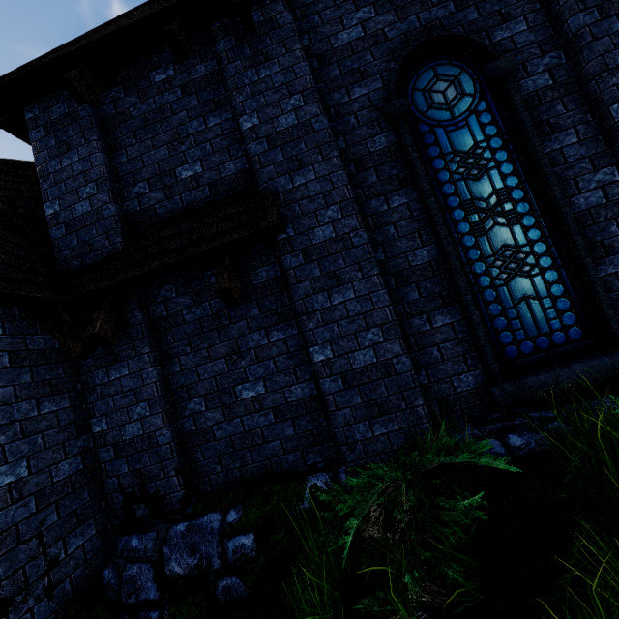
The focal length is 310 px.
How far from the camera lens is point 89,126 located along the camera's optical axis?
13.6 ft

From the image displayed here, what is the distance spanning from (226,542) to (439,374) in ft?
9.33

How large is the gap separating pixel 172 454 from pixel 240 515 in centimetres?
106

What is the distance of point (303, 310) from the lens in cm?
355

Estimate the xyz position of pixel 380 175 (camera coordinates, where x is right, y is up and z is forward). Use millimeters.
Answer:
(866, 1632, 3770)

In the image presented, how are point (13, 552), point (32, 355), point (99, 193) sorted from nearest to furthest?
point (13, 552) → point (32, 355) → point (99, 193)

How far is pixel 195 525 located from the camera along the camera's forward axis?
11.0 feet

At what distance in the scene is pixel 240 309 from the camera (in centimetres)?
388

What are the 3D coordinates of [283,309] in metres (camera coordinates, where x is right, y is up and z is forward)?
(-0.31, -0.01, 3.80)

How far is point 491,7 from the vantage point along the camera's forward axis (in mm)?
3744

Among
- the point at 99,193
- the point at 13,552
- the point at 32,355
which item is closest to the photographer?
the point at 13,552

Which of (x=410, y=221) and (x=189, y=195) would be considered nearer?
(x=410, y=221)

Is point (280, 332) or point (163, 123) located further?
point (163, 123)

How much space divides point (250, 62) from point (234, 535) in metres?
5.50

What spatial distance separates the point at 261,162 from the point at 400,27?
247 centimetres

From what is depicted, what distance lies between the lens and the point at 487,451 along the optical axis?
9.87 ft

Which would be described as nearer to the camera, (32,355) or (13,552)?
(13,552)

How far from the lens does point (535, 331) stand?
11.2 ft

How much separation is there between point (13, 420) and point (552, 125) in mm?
6664

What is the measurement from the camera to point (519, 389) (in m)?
3.19

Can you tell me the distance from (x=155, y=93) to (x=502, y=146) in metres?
4.58

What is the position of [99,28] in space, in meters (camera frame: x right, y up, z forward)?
(-3.66, 4.89, 5.38)

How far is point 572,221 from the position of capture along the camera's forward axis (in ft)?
10.9
